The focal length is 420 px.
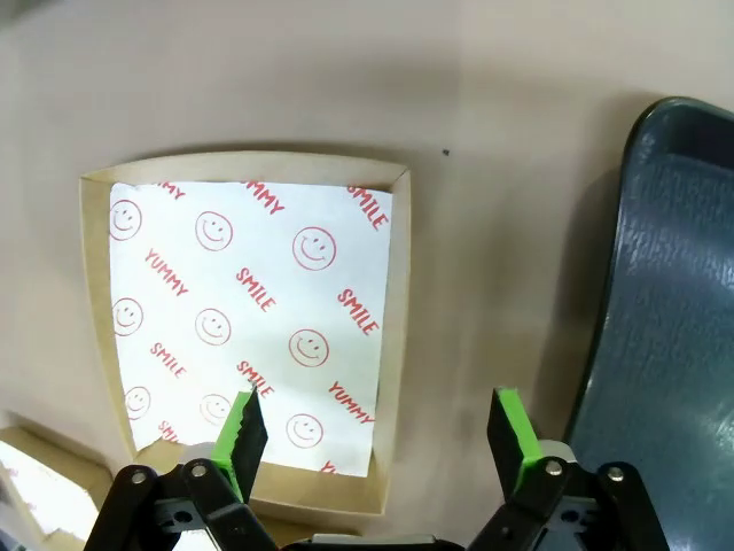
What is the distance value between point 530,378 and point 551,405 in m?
0.020

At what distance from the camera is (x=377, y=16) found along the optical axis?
0.138 metres

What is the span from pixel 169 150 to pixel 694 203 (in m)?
0.228

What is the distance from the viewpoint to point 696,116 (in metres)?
0.109

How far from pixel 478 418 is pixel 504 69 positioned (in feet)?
0.492

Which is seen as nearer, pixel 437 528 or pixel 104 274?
pixel 104 274

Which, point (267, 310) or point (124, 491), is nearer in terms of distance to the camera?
point (124, 491)

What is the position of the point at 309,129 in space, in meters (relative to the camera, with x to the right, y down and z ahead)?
(-0.023, -0.061, 0.154)

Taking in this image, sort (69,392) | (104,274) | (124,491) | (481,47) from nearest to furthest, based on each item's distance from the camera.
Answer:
(124,491)
(481,47)
(104,274)
(69,392)

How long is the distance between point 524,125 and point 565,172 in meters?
0.025

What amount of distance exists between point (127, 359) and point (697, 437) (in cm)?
29.7

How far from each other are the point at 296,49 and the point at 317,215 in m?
0.068

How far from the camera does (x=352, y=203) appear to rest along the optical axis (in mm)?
157

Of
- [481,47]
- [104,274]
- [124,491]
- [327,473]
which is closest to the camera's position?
[124,491]

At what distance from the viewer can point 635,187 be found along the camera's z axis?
138 mm

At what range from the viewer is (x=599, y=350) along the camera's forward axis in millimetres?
132

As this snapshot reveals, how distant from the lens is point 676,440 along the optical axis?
0.165 metres

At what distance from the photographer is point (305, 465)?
0.192 meters

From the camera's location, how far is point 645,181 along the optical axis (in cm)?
13.6

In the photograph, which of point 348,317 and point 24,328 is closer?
point 348,317

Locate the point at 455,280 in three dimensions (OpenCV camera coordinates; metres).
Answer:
(0.035, -0.002, 0.164)

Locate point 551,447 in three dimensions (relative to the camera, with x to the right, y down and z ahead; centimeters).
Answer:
(5.2, 4.6, 10.4)

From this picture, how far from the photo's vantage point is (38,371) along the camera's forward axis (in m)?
0.213
